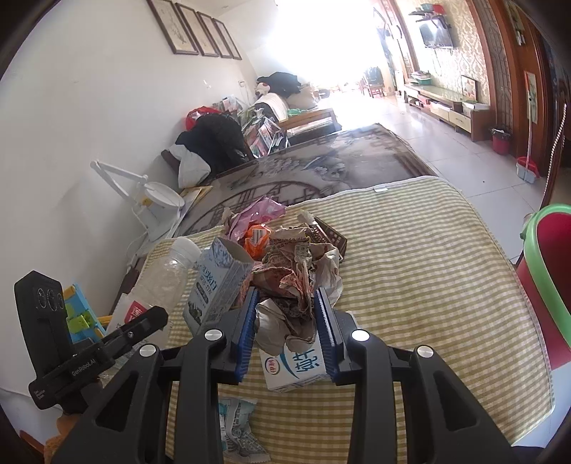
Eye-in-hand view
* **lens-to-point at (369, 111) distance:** 311.2 centimetres
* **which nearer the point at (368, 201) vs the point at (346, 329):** the point at (346, 329)
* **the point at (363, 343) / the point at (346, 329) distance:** 1.4 centimetres
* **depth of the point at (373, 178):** 42.6 centimetres
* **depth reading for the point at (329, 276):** 13.2 centimetres
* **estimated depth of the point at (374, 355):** 6.2 centimetres
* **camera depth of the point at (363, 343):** 6.8 centimetres
